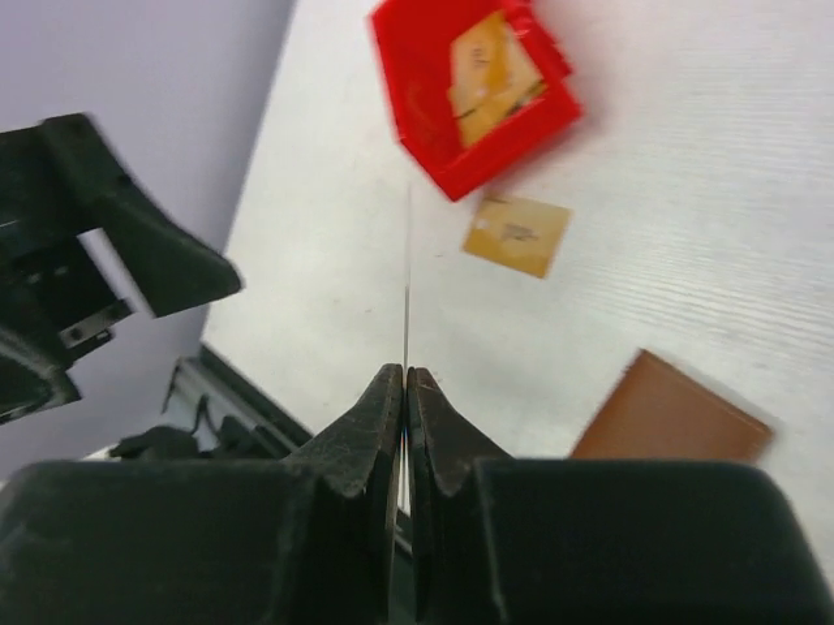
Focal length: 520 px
From the middle of the image, which direction, left or right, should a sideways sweep go so that it reaches the border having never met the brown card holder near (658, 413)? Answer in JSON. -> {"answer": "left"}
Would cropping away the right half of this picture keep the brown card holder near (658, 413) in view? Answer in JSON. -> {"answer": "no"}
